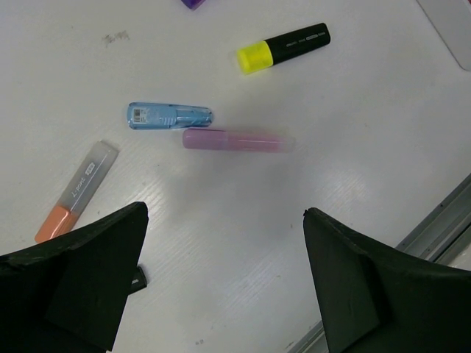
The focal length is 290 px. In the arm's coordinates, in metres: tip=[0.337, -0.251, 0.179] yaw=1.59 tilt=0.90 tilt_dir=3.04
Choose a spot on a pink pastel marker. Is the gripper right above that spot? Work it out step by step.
Pink pastel marker: at (237, 140)
Where the gripper would land: (208, 195)
Error right in the image ≈ 0.028 m
Error up in the image ≈ 0.057 m
Image right, in the arm's axes = (cos(yaw), sin(yaw)) = (cos(1.59), sin(1.59)) = (-0.019, 1.000)
Image up, in the arm's axes = (-sin(yaw), cos(yaw)) = (-1.000, -0.019)
Move = error right × image right + error up × image up = 0.028 × (-0.019, 1.000) + 0.057 × (-1.000, -0.019) = (-0.058, 0.027) m
New position = tip + move = (0.337, -0.251) + (-0.058, 0.027) = (0.279, -0.224) m
Distance to move = √((-0.058)² + 0.027²) = 0.064 m
Lined up (within 0.02 m)? 0.064 ≥ 0.02, so no
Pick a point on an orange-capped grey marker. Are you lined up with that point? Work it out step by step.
Orange-capped grey marker: at (77, 191)
Where the gripper would land: (208, 195)
Error right in the image ≈ -0.129 m
Error up in the image ≈ 0.004 m
Image right, in the arm's axes = (cos(yaw), sin(yaw)) = (cos(1.59), sin(1.59)) = (-0.019, 1.000)
Image up, in the arm's axes = (-sin(yaw), cos(yaw)) = (-1.000, -0.019)
Move = error right × image right + error up × image up = -0.129 × (-0.019, 1.000) + 0.004 × (-1.000, -0.019) = (-0.002, -0.129) m
New position = tip + move = (0.337, -0.251) + (-0.002, -0.129) = (0.335, -0.380) m
Distance to move = √((-0.002)² + (-0.129)²) = 0.129 m
Lined up (within 0.02 m)? 0.129 ≥ 0.02, so no
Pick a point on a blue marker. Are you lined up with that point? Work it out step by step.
Blue marker: at (169, 115)
Where the gripper would land: (208, 195)
Error right in the image ≈ -0.040 m
Error up in the image ≈ 0.082 m
Image right, in the arm's axes = (cos(yaw), sin(yaw)) = (cos(1.59), sin(1.59)) = (-0.019, 1.000)
Image up, in the arm's axes = (-sin(yaw), cos(yaw)) = (-1.000, -0.019)
Move = error right × image right + error up × image up = -0.040 × (-0.019, 1.000) + 0.082 × (-1.000, -0.019) = (-0.081, -0.042) m
New position = tip + move = (0.337, -0.251) + (-0.081, -0.042) = (0.256, -0.293) m
Distance to move = √((-0.081)² + (-0.042)²) = 0.091 m
Lined up (within 0.02 m)? 0.091 ≥ 0.02, so no
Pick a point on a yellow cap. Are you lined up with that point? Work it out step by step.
Yellow cap: at (255, 57)
Where the gripper would land: (208, 195)
Error right in the image ≈ 0.047 m
Error up in the image ≈ 0.143 m
Image right, in the arm's axes = (cos(yaw), sin(yaw)) = (cos(1.59), sin(1.59)) = (-0.019, 1.000)
Image up, in the arm's axes = (-sin(yaw), cos(yaw)) = (-1.000, -0.019)
Move = error right × image right + error up × image up = 0.047 × (-0.019, 1.000) + 0.143 × (-1.000, -0.019) = (-0.144, 0.044) m
New position = tip + move = (0.337, -0.251) + (-0.144, 0.044) = (0.193, -0.207) m
Distance to move = √((-0.144)² + 0.044²) = 0.151 m
Lined up (within 0.02 m)? 0.151 ≥ 0.02, so no
